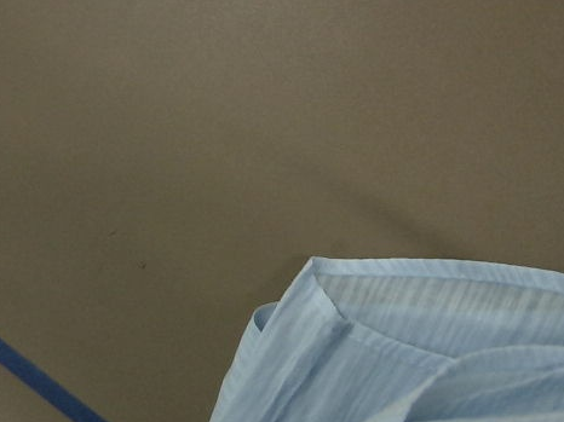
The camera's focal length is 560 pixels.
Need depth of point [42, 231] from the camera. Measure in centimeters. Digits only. 26.4
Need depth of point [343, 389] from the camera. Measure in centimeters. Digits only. 23.6
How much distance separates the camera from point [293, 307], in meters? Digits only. 0.238
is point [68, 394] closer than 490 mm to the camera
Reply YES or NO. YES
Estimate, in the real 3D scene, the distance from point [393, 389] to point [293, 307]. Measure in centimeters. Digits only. 5.3
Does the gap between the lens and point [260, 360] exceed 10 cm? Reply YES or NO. YES
